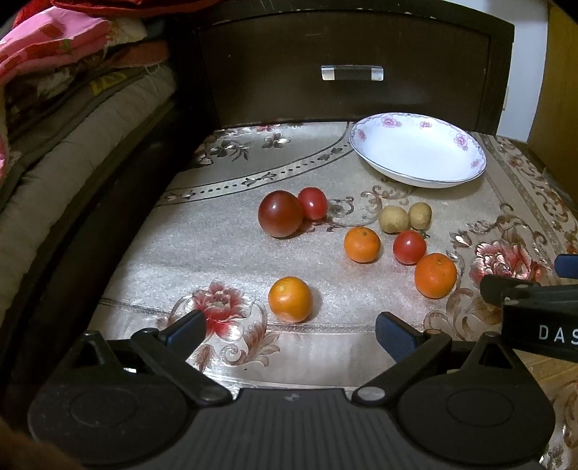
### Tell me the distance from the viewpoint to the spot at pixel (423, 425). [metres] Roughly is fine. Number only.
0.04

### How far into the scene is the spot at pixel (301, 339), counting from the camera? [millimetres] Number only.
184

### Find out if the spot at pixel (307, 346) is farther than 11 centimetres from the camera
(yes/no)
yes

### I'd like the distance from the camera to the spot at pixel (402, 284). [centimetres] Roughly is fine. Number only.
20

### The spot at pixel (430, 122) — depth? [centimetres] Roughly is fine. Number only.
33

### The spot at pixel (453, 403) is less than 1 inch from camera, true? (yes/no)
no

